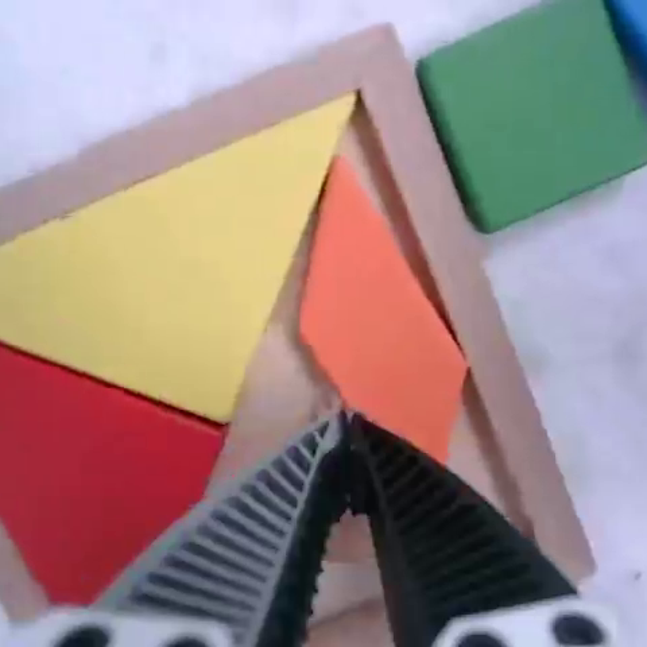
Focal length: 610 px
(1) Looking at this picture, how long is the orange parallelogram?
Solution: 2.1 inches
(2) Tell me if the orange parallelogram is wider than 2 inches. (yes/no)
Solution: No
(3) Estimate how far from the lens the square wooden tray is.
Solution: 4.7 inches
